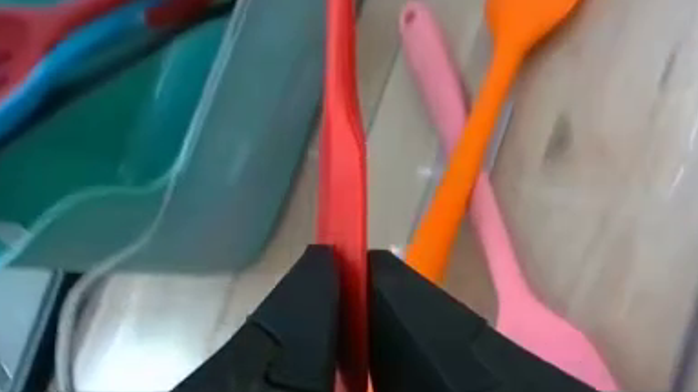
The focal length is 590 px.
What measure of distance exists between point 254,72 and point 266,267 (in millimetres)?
102

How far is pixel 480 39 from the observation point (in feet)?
0.83

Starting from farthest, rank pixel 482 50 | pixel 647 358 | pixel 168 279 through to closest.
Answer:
1. pixel 168 279
2. pixel 482 50
3. pixel 647 358

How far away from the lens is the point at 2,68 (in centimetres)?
26.6

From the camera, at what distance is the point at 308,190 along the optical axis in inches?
11.34

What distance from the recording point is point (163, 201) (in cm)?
22.5

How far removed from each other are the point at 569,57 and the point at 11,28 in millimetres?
252

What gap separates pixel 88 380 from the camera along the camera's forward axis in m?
0.36

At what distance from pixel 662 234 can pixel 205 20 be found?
0.750 ft

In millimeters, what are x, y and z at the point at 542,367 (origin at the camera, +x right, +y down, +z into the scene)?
(21, 19, 67)

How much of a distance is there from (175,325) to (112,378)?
0.06m

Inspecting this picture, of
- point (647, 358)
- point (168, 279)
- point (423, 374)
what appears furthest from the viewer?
point (168, 279)

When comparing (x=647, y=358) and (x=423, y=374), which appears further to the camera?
(x=647, y=358)

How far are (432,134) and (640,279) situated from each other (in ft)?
0.32

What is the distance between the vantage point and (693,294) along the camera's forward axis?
18.7 cm

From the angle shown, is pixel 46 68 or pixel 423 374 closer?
pixel 423 374

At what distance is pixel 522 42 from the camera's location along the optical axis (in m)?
0.23

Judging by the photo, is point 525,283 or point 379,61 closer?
point 525,283

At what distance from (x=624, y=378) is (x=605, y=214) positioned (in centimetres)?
5.2

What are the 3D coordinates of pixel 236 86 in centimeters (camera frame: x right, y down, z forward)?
(-4.6, -4.4, 23.1)

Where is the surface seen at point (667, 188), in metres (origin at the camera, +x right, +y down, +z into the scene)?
(0.101, -0.003, 0.198)

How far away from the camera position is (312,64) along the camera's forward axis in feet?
0.90

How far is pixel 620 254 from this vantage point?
20.1cm
